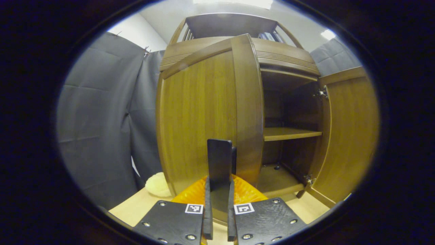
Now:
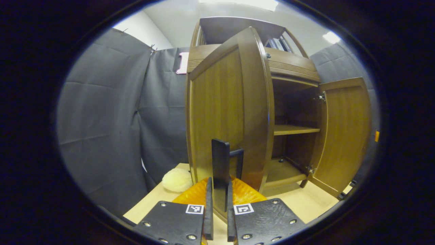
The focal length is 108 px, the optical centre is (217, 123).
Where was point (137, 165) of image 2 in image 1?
[127, 167]
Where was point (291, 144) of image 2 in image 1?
[289, 149]
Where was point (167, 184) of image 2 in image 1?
[149, 189]
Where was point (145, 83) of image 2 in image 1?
[137, 86]
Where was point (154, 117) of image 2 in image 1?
[144, 119]
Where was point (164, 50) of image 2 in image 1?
[157, 52]
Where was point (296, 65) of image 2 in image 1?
[289, 56]
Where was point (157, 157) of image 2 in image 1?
[148, 160]
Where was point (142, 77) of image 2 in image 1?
[134, 79]
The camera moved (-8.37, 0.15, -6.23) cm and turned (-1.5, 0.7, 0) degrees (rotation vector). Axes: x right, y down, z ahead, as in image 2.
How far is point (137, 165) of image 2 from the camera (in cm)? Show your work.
Same point in image 1: (127, 167)
Lens distortion: too large to triangulate
Depth ≈ 66.0 cm
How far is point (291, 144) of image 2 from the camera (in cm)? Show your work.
Same point in image 1: (289, 149)
Lens distortion: too large to triangulate
Depth ≈ 59.1 cm
